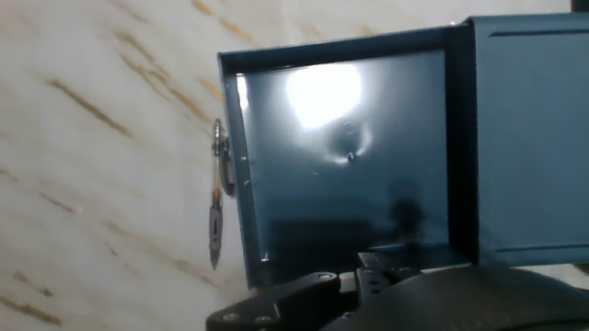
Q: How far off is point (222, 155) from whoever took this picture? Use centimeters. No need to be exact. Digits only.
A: 40
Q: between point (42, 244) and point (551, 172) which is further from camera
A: point (42, 244)
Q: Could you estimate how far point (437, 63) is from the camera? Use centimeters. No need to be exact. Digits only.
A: 40
